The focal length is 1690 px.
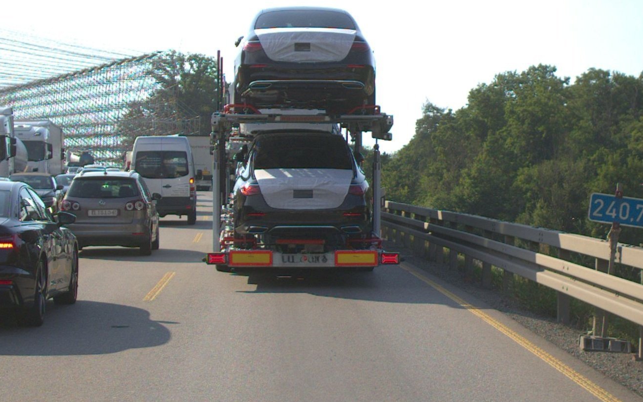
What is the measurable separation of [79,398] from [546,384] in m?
3.43

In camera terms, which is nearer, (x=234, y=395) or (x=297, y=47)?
(x=234, y=395)

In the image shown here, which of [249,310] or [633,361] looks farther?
[249,310]

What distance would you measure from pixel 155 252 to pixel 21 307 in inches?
620

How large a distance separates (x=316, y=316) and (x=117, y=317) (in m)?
2.10

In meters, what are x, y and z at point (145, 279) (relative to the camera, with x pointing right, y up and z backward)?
(-2.48, -1.11, -23.84)

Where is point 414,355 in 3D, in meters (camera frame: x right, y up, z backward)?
(0.79, -1.30, -14.30)

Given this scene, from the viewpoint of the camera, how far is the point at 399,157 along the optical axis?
82.9 feet

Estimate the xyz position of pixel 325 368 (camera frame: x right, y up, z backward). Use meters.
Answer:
(0.04, -1.32, -13.37)

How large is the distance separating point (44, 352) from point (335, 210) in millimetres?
7518

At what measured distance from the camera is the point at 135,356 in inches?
554

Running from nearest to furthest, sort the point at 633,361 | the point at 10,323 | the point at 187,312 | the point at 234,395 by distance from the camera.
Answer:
the point at 234,395 < the point at 633,361 < the point at 10,323 < the point at 187,312

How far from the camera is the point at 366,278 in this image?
24.1m

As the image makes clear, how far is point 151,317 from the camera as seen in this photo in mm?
17645

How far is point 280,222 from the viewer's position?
70.4 feet

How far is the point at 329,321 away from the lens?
17.3m

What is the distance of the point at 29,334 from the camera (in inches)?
624

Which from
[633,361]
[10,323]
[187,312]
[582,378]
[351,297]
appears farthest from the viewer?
[351,297]

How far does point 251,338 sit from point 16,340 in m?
2.16

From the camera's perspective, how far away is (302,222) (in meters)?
21.5

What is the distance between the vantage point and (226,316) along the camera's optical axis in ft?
58.9

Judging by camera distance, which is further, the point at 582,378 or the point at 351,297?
the point at 351,297

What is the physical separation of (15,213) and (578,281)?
545 centimetres
